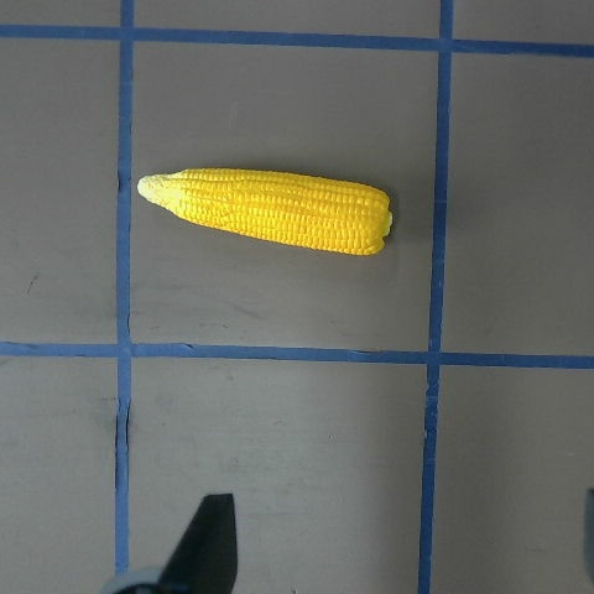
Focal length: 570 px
1. Along the line the hand is pointing, how far ahead of the fingertips does the corn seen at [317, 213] lie?
Around 24.2 centimetres
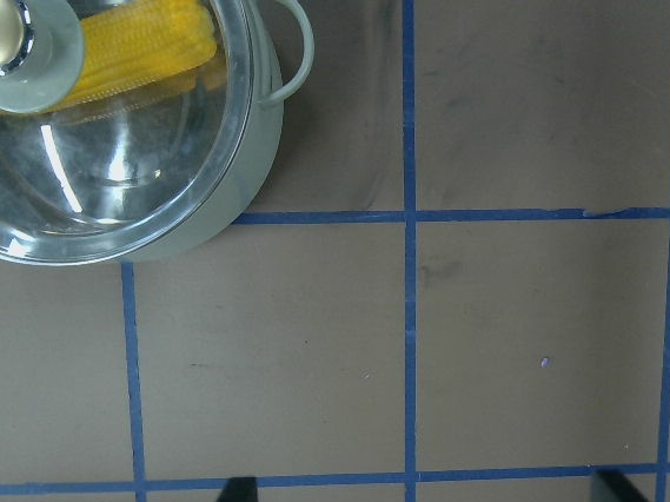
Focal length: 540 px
2. Along the line the hand is pointing, how far ahead of the fingertips does the corn seen at [143, 41] lie?
Around 21.7 centimetres
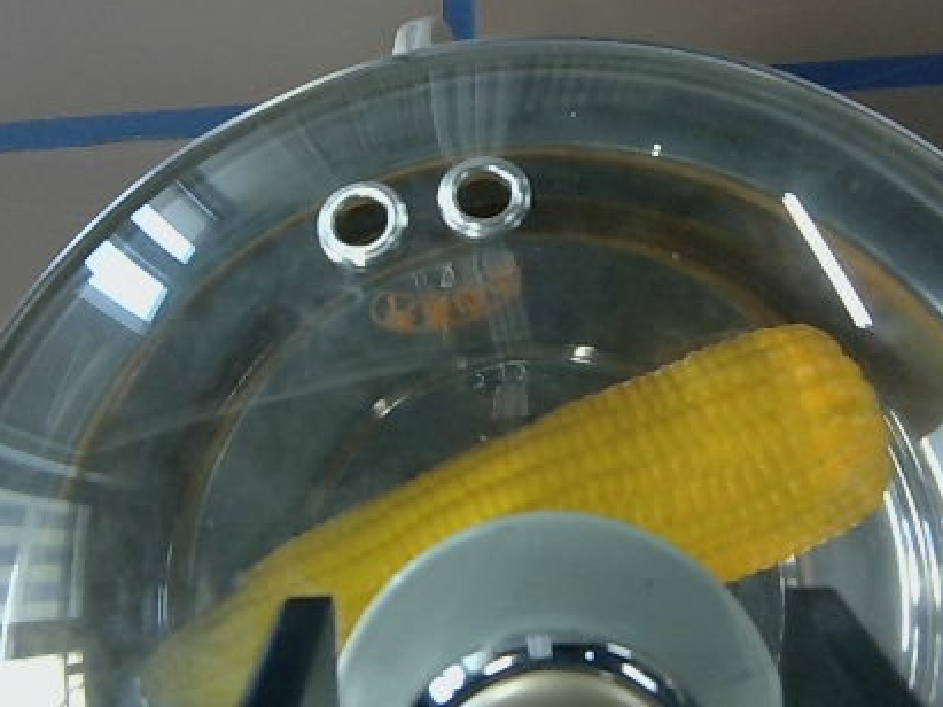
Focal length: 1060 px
3. Along the line the hand is pointing, how far ahead of the fingertips does the corn lie?
Around 7.1 centimetres
